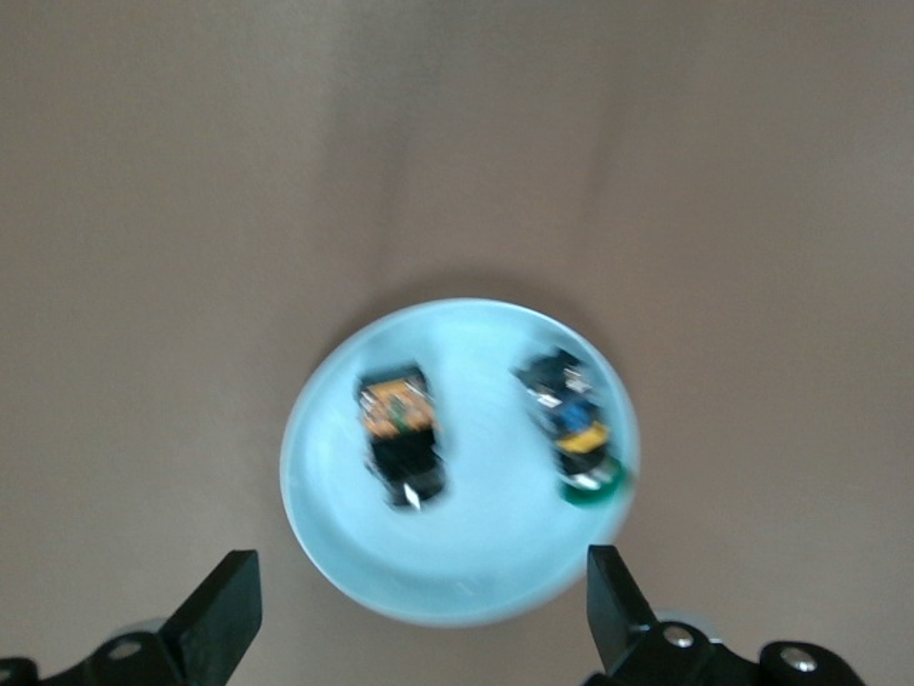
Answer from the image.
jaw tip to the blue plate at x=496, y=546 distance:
0.174 m
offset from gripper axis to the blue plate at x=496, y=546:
right 0.030 m, then down 0.069 m
